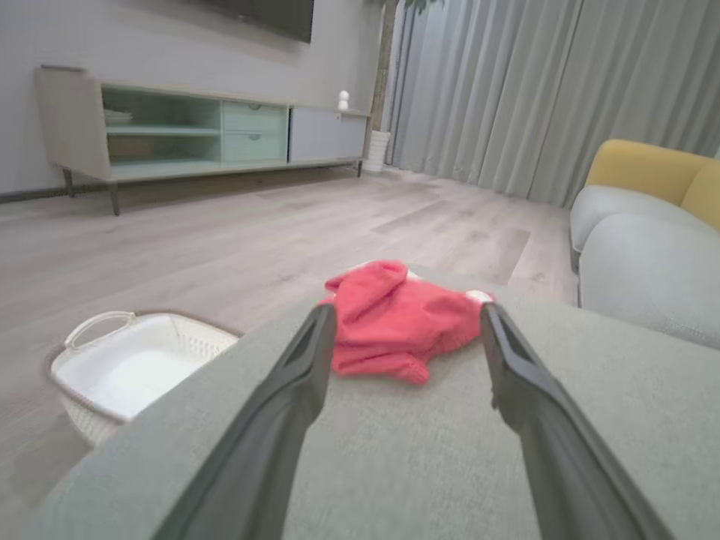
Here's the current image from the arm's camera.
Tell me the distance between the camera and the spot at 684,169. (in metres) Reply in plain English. It's 2.15 m away.
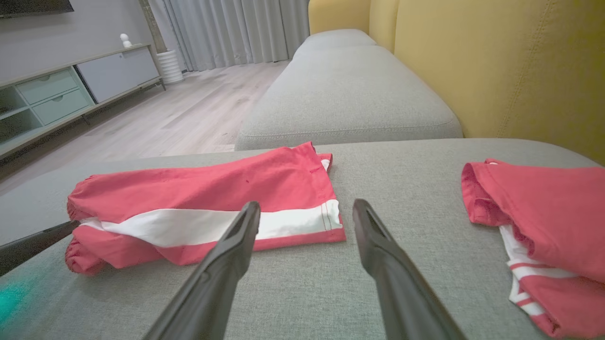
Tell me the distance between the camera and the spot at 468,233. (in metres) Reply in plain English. It's 0.21 m away.
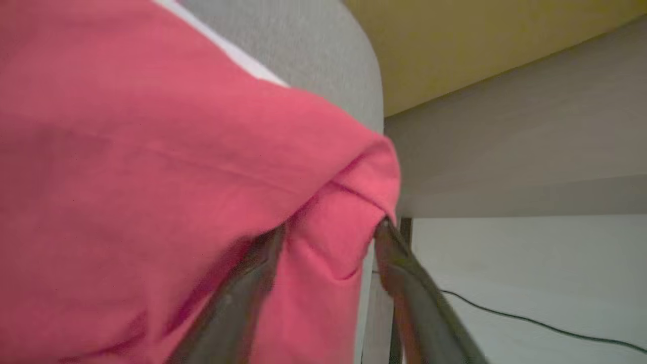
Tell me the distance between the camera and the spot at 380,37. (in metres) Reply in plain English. It's 0.34 m away.
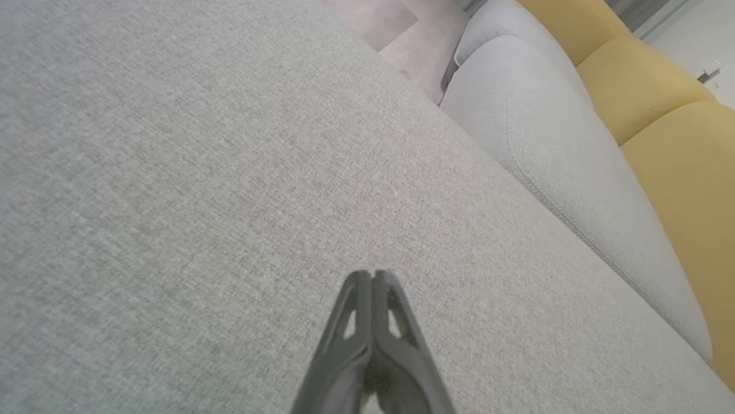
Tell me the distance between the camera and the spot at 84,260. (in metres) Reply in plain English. It's 0.12 m away.
